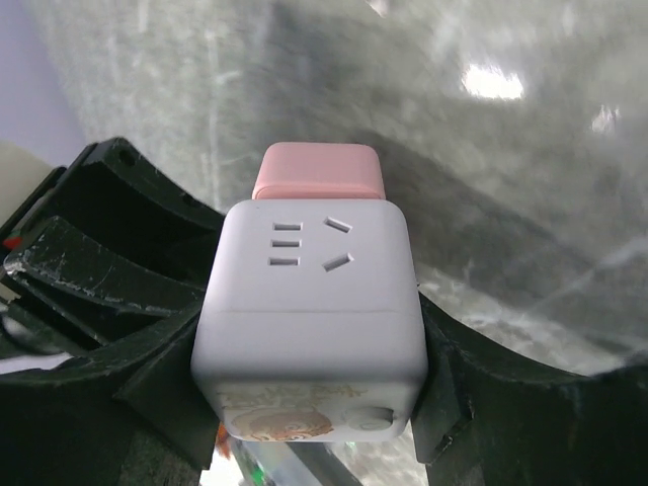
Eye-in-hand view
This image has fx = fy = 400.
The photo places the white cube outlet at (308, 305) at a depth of 0.09 m.
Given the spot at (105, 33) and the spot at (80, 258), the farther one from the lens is the spot at (105, 33).
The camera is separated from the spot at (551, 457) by 0.05 m.
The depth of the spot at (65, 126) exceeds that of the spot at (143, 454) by 0.49 m.
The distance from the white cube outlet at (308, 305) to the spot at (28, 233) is 0.11 m.
